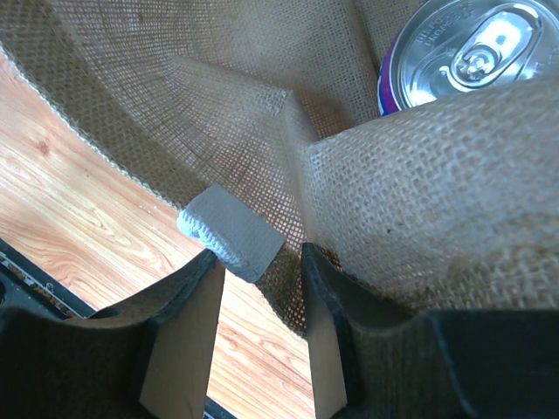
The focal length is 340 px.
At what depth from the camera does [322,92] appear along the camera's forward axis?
0.21 m

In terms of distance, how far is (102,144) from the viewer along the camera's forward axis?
4.54 inches

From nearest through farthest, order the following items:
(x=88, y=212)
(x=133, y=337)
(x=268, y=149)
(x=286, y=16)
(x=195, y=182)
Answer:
(x=133, y=337) → (x=195, y=182) → (x=268, y=149) → (x=286, y=16) → (x=88, y=212)

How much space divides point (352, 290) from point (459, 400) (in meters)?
0.06

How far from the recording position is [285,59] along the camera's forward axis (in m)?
0.21

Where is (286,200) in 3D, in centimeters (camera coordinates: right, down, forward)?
(0.4, -0.3, 14.5)

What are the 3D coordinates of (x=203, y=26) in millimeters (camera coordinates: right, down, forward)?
(-41, -100, 188)

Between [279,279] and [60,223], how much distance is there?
0.953ft

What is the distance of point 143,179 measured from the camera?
11.9 cm

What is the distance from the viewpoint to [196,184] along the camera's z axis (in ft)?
0.44

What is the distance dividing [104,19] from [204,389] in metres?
0.15

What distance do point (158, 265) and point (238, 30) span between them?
0.20 metres

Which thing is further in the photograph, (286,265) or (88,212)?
(88,212)

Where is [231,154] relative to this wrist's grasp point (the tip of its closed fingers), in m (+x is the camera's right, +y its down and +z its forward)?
(-0.014, -0.042, 0.001)

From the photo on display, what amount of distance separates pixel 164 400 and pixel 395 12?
0.747ft

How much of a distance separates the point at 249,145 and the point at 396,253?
0.281 feet

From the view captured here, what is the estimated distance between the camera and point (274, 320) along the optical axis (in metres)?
0.26

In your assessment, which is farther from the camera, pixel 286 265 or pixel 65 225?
pixel 65 225

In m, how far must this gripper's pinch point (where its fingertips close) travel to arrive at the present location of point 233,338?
0.16

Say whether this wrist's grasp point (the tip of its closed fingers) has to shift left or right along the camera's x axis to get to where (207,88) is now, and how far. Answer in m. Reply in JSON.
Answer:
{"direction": "left", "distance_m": 0.027}

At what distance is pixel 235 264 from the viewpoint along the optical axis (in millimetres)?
119

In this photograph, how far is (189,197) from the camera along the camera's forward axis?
0.12 meters

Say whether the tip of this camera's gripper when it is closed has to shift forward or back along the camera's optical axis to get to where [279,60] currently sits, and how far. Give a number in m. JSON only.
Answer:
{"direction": "forward", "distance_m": 0.061}

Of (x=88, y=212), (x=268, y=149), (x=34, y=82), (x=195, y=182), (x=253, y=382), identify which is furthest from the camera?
(x=88, y=212)

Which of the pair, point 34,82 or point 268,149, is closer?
point 34,82

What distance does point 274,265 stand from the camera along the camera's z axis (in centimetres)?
12.8

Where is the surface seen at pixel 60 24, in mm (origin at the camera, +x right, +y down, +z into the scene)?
(-78, -66, 121)
